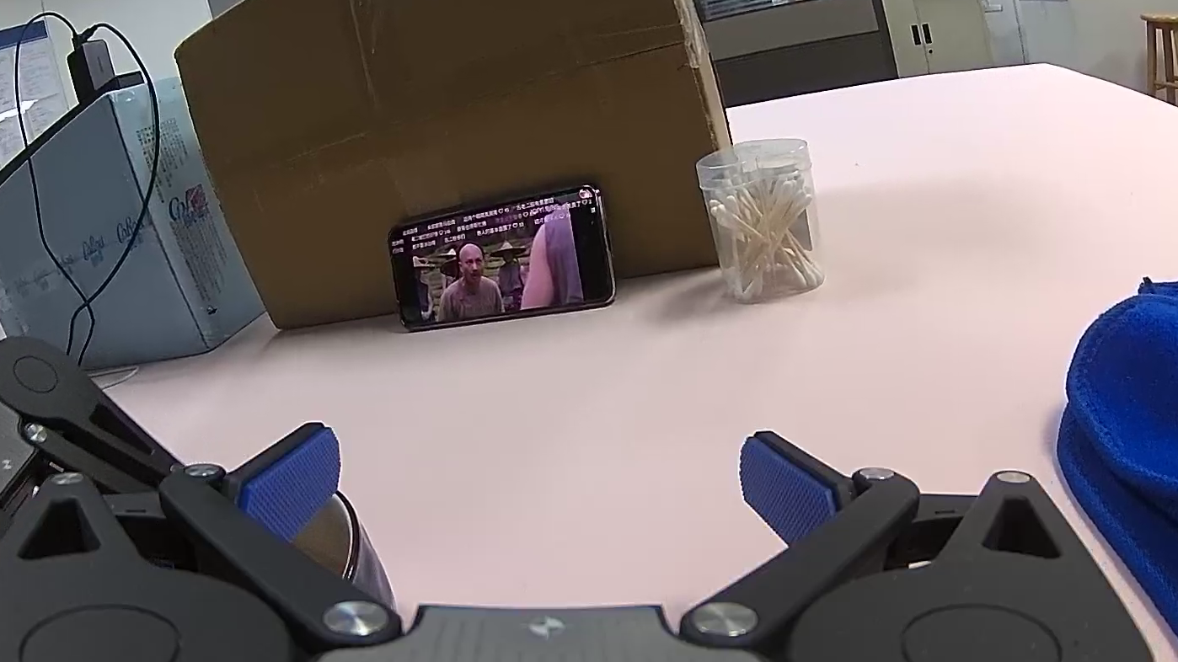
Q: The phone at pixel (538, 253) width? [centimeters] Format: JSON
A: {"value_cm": 7.9}
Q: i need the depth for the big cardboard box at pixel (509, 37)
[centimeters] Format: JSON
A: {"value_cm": 40.0}
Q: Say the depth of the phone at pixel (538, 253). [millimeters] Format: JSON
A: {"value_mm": 427}
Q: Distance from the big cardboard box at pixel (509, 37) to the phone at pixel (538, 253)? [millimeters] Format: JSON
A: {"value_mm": 149}
